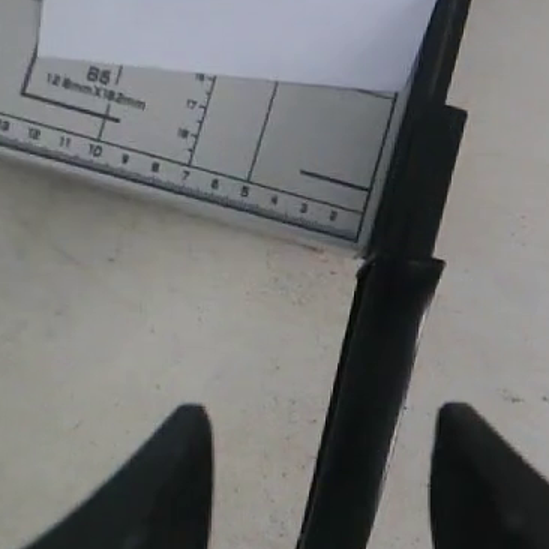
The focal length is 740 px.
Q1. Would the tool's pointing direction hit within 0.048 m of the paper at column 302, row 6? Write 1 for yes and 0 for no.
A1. 0

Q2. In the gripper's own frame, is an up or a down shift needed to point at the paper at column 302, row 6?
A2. up

